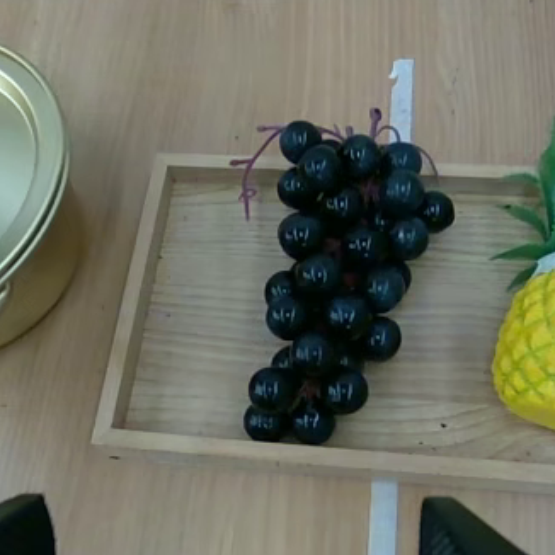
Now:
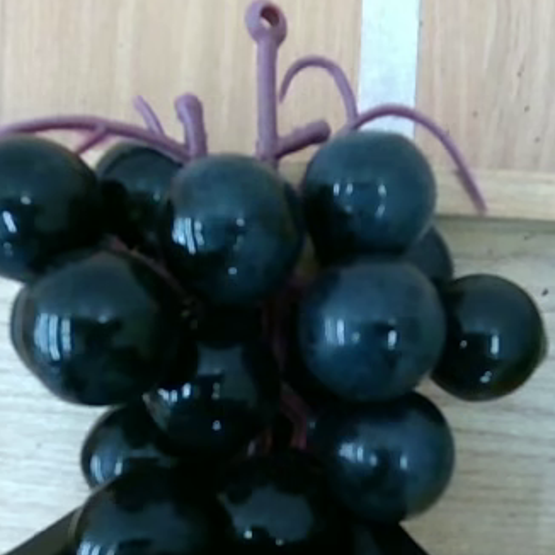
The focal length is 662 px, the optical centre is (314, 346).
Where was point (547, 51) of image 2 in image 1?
[460, 144]
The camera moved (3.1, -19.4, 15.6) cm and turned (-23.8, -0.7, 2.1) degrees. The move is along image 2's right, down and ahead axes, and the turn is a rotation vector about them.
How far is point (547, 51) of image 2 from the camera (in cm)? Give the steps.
Same point in image 1: (460, 144)
Lens distortion: small
With the camera's turn undone = (460, 144) rotated by (23.8, 0.7, -2.1) degrees = (493, -234)
Shift in y = -234 − 51 = -285 px
Pixels from centre = -234 − 346 = -580 px
Depth = (focal length × move down − pixels from centre × move ahead) / shift = (662 × (-19.4) − (-580) × 15.6) / (-285) = (-12842.8 − (-9048)) / (-285) = -3794.8 / (-285) = 13.3 cm
